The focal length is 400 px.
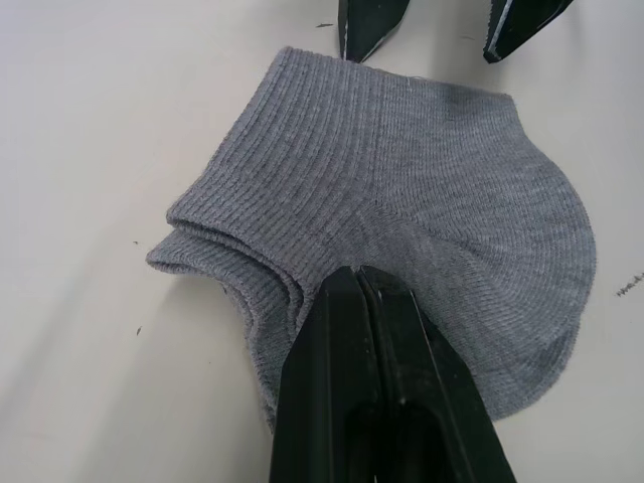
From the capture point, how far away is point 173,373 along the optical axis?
0.099m

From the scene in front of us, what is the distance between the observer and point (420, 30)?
159 mm

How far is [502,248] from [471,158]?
30mm

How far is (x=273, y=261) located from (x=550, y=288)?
62 mm

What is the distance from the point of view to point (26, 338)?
10.6 centimetres

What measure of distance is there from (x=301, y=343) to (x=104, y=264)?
0.076 meters

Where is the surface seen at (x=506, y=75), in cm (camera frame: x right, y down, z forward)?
(6.8, -6.0, 14.5)

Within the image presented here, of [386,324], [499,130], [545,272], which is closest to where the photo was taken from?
[386,324]

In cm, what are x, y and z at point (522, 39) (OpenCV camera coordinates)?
(6.3, -6.2, 12.3)

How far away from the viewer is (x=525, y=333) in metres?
0.083

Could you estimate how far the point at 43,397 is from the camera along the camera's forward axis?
0.099 metres

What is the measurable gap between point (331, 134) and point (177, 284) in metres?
0.060

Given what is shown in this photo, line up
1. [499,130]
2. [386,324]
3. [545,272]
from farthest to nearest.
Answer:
1. [499,130]
2. [545,272]
3. [386,324]

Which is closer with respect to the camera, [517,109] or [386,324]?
[386,324]

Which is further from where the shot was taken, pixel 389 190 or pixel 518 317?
pixel 389 190

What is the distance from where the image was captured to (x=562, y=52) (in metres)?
0.150

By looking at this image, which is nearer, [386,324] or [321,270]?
[386,324]

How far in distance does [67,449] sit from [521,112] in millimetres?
165

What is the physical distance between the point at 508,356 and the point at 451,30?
0.130m

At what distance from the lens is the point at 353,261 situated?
0.314 feet

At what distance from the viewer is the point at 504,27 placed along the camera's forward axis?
0.120m

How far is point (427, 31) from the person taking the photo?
0.517 feet

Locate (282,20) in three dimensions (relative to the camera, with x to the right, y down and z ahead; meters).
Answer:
(-0.016, -0.094, 0.171)
